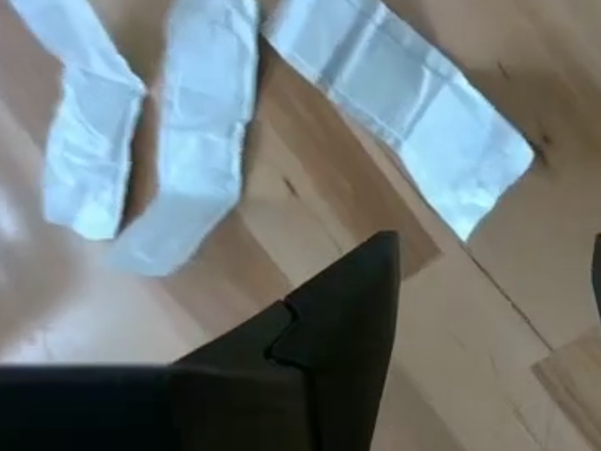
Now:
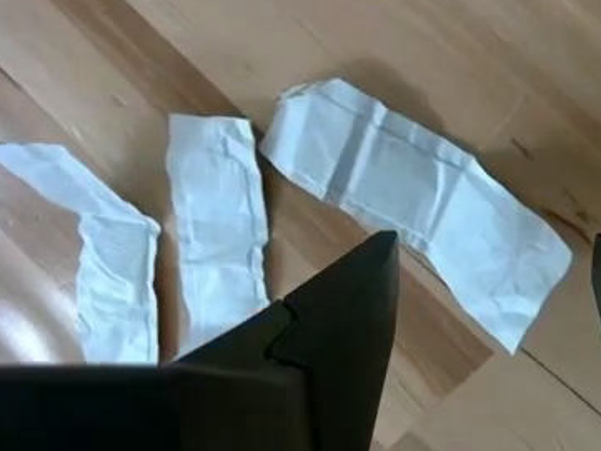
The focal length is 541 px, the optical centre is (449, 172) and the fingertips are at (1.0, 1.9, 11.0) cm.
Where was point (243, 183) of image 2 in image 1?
[239, 59]
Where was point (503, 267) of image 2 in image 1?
[469, 166]
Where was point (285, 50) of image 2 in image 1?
out of view
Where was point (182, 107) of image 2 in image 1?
out of view
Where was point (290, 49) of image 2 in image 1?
out of view
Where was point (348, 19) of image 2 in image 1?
out of view
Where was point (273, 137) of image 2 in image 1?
[276, 19]
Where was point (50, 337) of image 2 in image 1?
[11, 183]
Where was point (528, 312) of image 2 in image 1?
[485, 204]
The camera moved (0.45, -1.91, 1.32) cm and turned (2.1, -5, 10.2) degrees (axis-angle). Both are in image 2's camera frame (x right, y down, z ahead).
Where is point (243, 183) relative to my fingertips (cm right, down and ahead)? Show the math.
In image 1: (239, 59)
Lens distortion: small
Without the rotation = (239, 59) rotated by (-2.1, 5, -10.2) degrees = (278, 116)
Disparity in y = 116 − 183 = -67 px
Pixels from centre = 116 − 172 = -56 px
Depth = (focal length × move down − pixels from centre × move ahead) / disparity = (541 × (-1.91) − (-56) × 1.32) / (-67) = (-1033.31 − (-73.92)) / (-67) = -959.39 / (-67) = 14.3 cm
Right of the camera = (x − centre x) × depth / focal length = (243 − 449) × 14.3 / 541 = -5.4 cm
Down from the camera = (y − centre y) × depth / focal length = (183 − 172) × 14.3 / 541 = 0.3 cm
Offset = (right, down, depth) − fingertips = (-5.4, 0.3, 14.3) − (1.0, 1.9, 11.0) = (-6.4, -1.6, 3.3) cm
Between the fingers? no
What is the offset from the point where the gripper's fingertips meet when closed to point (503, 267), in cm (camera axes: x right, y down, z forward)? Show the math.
In image 1: (469, 166)
Lens distortion: small
Without the rotation = (469, 166) rotated by (-2.1, 5, -10.2) degrees = (517, 178)
Disparity in y = 178 − 267 = -89 px
Pixels from centre = 178 − 172 = 6 px
Depth = (focal length × move down − pixels from centre × move ahead) / disparity = (541 × (-1.91) − 6 × 1.32) / (-89) = (-1033.31 − 7.92) / (-89) = -1041.23 / (-89) = 11.7 cm
Right of the camera = (x − centre x) × depth / focal length = (503 − 449) × 11.7 / 541 = 1.2 cm
Down from the camera = (y − centre y) × depth / focal length = (267 − 172) × 11.7 / 541 = 2.1 cm
Offset = (right, down, depth) − fingertips = (1.2, 2.1, 11.7) − (1.0, 1.9, 11.0) = (0.2, 0.2, 0.7) cm
Between the fingers? maybe
